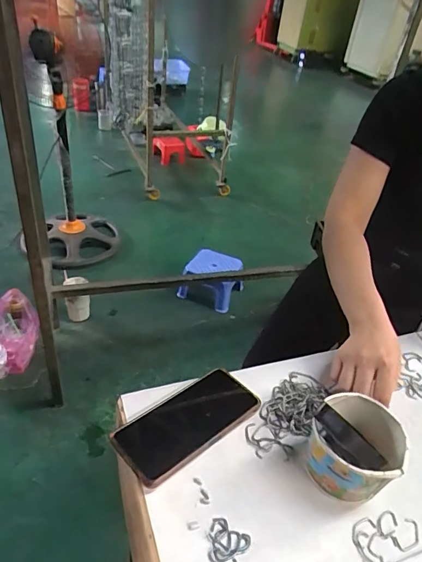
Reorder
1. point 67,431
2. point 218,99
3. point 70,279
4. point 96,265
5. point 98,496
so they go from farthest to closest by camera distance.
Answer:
point 218,99 → point 96,265 → point 70,279 → point 67,431 → point 98,496

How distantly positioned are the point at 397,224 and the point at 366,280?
19.3 centimetres

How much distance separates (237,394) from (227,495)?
0.124 m

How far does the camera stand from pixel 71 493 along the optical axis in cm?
120.7

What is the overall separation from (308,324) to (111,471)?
0.867 meters

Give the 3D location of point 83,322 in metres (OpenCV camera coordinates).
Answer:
(-0.534, 0.173, 1.769)

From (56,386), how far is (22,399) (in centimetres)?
13.1

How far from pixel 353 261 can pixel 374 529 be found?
340mm

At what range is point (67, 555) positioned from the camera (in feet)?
3.559

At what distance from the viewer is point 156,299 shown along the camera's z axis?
6.126 ft

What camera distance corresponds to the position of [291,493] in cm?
44.3

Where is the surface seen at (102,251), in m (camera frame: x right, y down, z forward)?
(-0.570, -0.156, 2.213)

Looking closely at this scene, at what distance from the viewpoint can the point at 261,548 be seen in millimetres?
398

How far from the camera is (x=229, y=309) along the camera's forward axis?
1.869 metres

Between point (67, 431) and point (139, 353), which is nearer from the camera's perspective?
point (67, 431)

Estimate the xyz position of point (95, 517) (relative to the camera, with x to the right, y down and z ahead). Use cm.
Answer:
(-31.7, 64.7, 115.5)

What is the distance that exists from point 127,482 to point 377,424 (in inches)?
10.51

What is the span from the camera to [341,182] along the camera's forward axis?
0.678 m

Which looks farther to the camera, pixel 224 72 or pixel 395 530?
pixel 224 72

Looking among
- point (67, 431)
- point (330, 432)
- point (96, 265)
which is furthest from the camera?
point (96, 265)

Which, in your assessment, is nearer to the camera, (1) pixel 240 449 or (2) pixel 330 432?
(2) pixel 330 432

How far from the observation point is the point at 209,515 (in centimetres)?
41.7

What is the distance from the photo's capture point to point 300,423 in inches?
19.83
